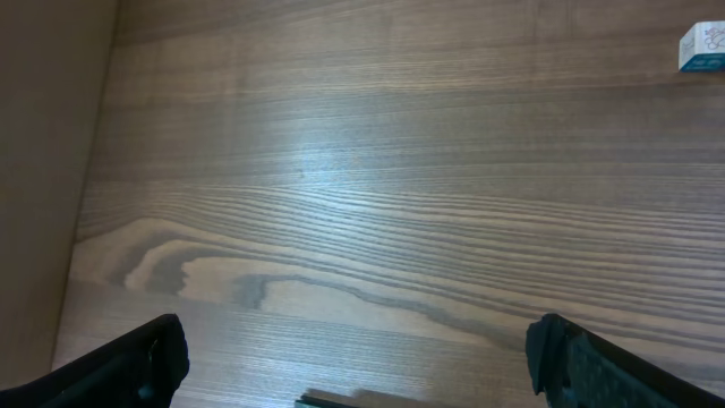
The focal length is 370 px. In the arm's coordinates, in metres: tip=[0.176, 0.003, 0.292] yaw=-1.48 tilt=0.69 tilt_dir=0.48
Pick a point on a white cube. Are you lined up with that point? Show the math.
White cube: pixel (704, 40)
Where the gripper would land if it went straight down: (448, 287)
Error right in the image: about 0.230 m
Error up in the image: about 0.220 m
Image right, in the arm's axes = (cos(yaw), sin(yaw)) = (cos(-1.48), sin(-1.48)) = (0.091, -0.996)
Image up, in the arm's axes = (-sin(yaw), cos(yaw)) = (0.996, 0.091)
Move = error right * image right + error up * image up = 0.230 * (0.091, -0.996) + 0.220 * (0.996, 0.091) = (0.240, -0.209) m
New position = tip + move = (0.176, 0.003) + (0.240, -0.209) = (0.416, -0.206) m
Length of the move = sqrt(0.240^2 + (-0.209)^2) = 0.318 m
Lined up (within 0.02 m)? 0.318 >= 0.02, so no
